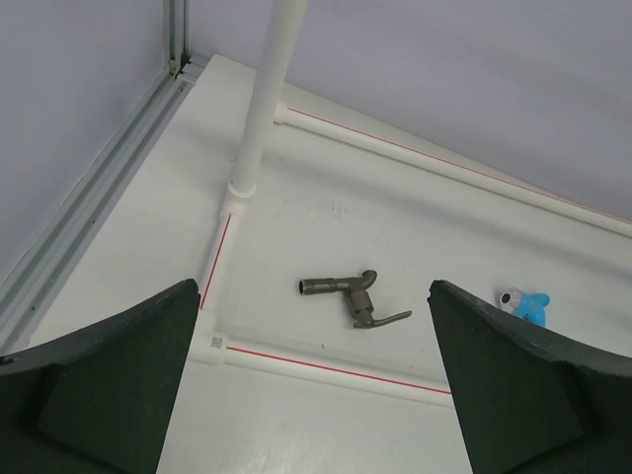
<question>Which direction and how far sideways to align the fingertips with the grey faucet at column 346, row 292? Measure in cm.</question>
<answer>3.7 right</answer>
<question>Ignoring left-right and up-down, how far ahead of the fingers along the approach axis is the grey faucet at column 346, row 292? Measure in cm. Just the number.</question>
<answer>18.4</answer>
